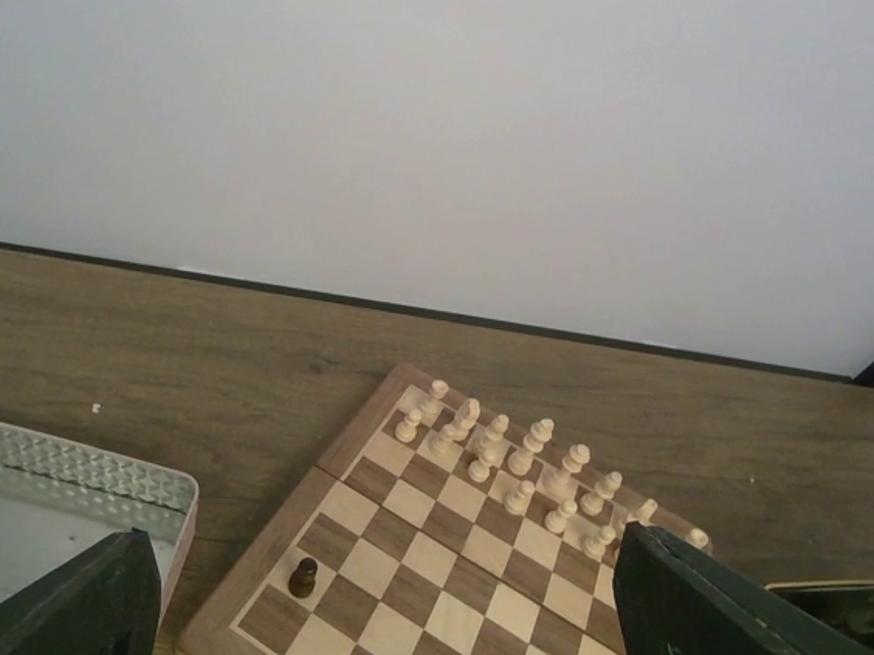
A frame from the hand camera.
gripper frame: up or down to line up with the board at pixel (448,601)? Down
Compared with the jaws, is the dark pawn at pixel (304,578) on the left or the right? Left
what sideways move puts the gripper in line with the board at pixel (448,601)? Right: 3.9 centimetres
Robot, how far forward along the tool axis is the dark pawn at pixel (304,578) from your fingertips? Around 18.6 centimetres
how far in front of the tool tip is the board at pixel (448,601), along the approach Around 20.4 centimetres
